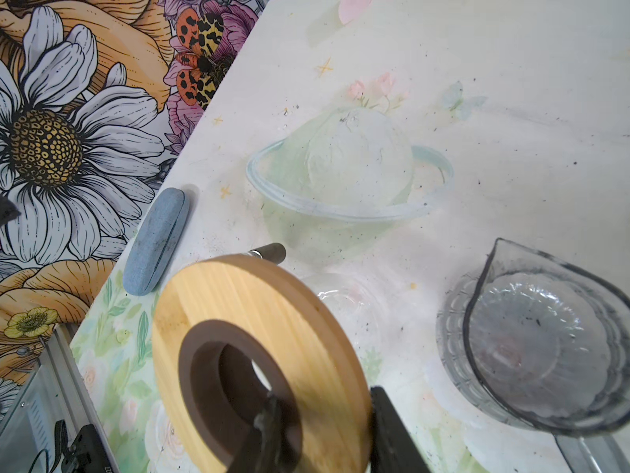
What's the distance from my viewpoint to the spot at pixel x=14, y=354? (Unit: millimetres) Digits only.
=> 484
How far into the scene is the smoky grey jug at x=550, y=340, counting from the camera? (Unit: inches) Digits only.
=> 7.5
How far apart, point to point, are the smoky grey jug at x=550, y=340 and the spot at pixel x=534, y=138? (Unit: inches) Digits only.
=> 6.5
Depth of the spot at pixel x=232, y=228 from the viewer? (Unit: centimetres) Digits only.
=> 37.8
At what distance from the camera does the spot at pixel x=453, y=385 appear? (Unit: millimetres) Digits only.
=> 212
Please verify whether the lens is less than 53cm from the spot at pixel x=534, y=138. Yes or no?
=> yes
